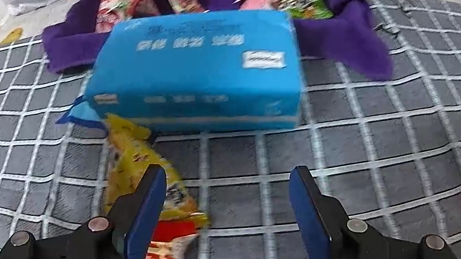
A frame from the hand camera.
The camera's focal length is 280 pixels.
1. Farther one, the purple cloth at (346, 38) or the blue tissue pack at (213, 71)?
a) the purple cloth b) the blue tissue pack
a
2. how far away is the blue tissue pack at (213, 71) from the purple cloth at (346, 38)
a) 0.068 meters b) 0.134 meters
b
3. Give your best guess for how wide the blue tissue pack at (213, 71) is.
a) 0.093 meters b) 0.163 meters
a
